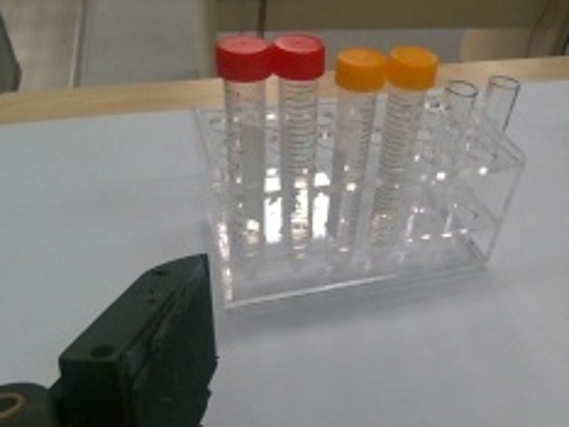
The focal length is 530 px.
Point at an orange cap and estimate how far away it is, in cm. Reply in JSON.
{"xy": [411, 59], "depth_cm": 21.7}
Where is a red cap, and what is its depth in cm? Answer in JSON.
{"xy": [242, 52], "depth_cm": 19.2}
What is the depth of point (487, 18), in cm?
163.8
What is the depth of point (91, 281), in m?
0.278
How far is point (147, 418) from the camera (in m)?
0.069
